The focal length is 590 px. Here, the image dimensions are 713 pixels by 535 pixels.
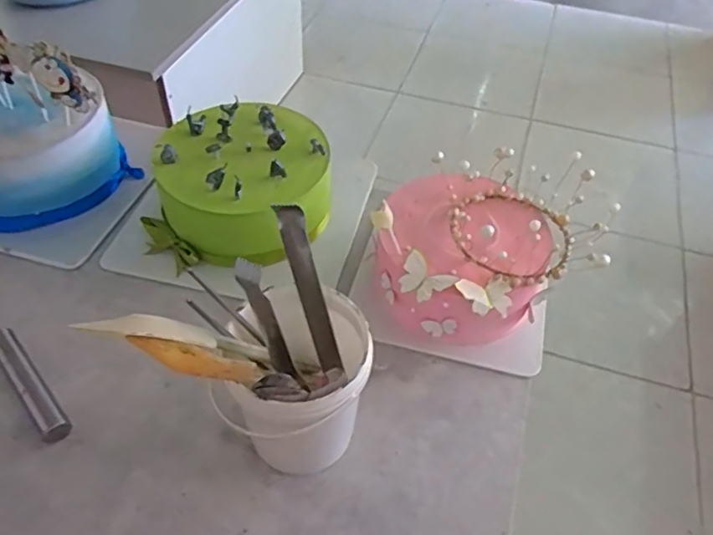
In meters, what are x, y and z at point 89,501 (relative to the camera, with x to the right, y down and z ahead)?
(-0.225, 0.198, 0.499)

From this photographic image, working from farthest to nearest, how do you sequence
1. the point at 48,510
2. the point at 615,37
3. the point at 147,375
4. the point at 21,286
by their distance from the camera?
the point at 615,37, the point at 21,286, the point at 147,375, the point at 48,510

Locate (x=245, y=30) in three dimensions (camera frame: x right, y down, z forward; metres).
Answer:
(-0.241, -0.515, 1.280)

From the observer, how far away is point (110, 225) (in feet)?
2.29

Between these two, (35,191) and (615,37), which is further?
(615,37)

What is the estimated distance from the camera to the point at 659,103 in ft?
5.86

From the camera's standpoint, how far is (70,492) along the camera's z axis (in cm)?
50.3

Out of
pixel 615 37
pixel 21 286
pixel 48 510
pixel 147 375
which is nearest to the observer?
pixel 48 510

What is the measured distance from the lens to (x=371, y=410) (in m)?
0.55

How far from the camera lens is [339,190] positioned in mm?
1675

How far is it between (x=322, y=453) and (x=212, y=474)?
98 mm

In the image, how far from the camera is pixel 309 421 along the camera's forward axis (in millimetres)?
415

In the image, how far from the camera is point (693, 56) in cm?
210.1

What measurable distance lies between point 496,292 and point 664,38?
203.8 cm

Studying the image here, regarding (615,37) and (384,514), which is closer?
(384,514)

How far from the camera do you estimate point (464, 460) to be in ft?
1.74

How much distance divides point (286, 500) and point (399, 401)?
0.450 feet

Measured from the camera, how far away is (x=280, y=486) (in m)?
0.51

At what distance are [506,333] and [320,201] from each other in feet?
0.81

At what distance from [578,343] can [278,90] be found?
40.08 inches

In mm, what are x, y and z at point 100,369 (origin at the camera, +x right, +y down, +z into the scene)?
(-252, 101, 581)

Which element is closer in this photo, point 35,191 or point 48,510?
point 48,510

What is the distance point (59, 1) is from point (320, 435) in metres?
1.09
